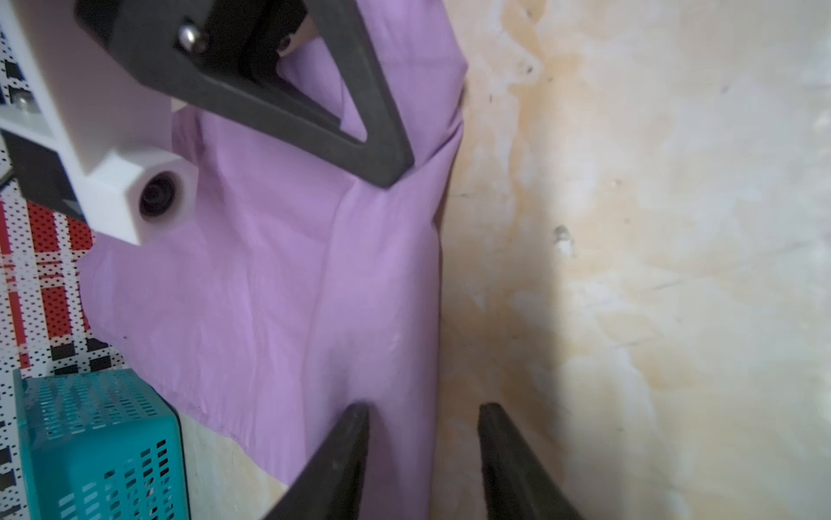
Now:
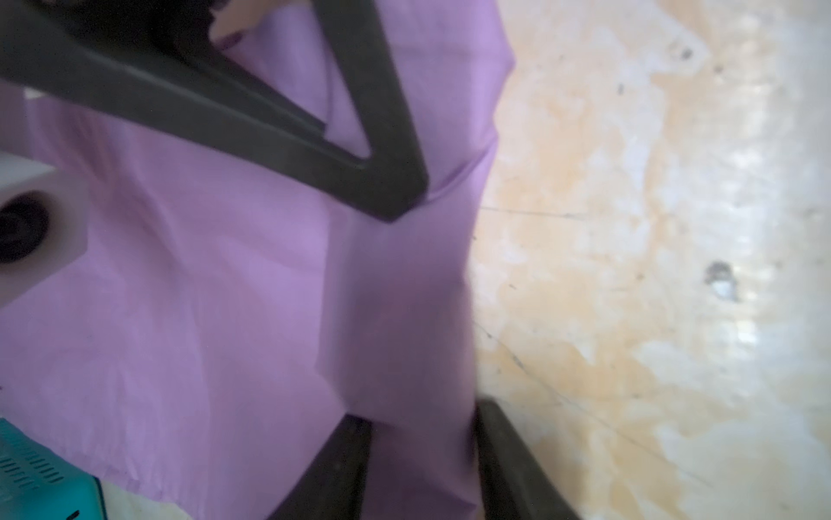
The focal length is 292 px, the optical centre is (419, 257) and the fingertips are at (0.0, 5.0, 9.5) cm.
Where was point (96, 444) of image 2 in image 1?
[181, 384]
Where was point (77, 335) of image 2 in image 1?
[170, 299]
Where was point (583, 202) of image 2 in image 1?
[471, 184]
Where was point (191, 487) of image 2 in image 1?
[240, 422]
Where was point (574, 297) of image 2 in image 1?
[469, 259]
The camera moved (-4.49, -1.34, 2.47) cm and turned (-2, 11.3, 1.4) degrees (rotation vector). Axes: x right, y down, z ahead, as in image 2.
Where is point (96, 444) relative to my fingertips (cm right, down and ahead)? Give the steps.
Same point in image 1: (181, 384)
Lens distortion: small
Corrected for the turn = (181, 384) rotated by (2, -11.3, -1.4) degrees = (75, 405)
Parallax in y = 405 − 444 = -39 px
Pixels from centre = 405 − 257 = 148 px
Depth = (focal length × move down − pixels from centre × move ahead) / parallax = (292 × (-1.34) − 148 × 2.47) / (-39) = (-391.28 − 365.56) / (-39) = -756.84 / (-39) = 19.4 cm
Right of the camera ≈ -21.6 cm
Down from the camera ≈ 11.7 cm
Offset = (right, down, depth) − fingertips = (-21.6, 11.7, 19.4) − (0.0, 5.0, 9.5) = (-21.6, 6.7, 9.9) cm
Between the fingers? no
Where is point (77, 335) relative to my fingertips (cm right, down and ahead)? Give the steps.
Same point in image 1: (170, 299)
Lens distortion: small
Corrected for the turn = (170, 299) rotated by (2, -11.3, -1.4) degrees = (52, 305)
Parallax in y = 305 − 335 = -30 px
Pixels from centre = 305 − 257 = 48 px
Depth = (focal length × move down − pixels from centre × move ahead) / parallax = (292 × (-1.34) − 48 × 2.47) / (-30) = (-391.28 − 118.56) / (-30) = -509.84 / (-30) = 17.0 cm
Right of the camera ≈ -20.0 cm
Down from the camera ≈ 4.3 cm
Offset = (right, down, depth) − fingertips = (-20.0, 4.3, 17.0) − (0.0, 5.0, 9.5) = (-20.0, -0.7, 7.5) cm
Between the fingers? no
